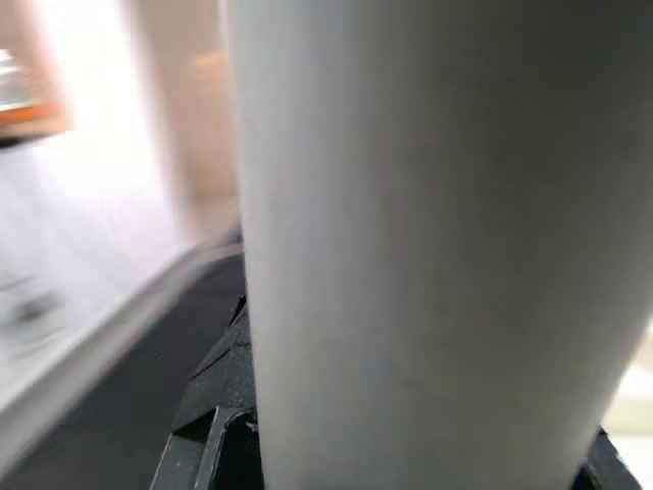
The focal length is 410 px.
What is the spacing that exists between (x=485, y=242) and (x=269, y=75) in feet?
0.096

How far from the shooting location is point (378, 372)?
51 millimetres

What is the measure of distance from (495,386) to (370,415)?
0.63 inches

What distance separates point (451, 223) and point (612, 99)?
0.064ft

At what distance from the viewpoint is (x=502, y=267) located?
45 mm

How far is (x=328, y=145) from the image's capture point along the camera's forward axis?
4.5 cm

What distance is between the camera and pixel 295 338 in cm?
5.5

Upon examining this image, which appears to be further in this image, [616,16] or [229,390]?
[229,390]

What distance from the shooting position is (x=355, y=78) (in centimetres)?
4.2

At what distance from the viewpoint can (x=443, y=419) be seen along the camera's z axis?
52 mm

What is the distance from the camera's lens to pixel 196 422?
63 mm

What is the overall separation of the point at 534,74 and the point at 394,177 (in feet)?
0.053

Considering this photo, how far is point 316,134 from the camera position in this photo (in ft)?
0.147

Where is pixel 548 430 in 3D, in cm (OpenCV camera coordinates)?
(2.9, 2.5, 5.5)

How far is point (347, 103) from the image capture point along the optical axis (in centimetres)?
4.3

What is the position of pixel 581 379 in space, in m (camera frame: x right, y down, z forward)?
(0.032, 0.018, 0.053)

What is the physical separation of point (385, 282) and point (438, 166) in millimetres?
14

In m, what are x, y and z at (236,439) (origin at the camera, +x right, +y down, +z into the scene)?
(-0.014, 0.029, 0.061)

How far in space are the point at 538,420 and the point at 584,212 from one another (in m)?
0.028

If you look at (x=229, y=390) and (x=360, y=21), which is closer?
(x=360, y=21)
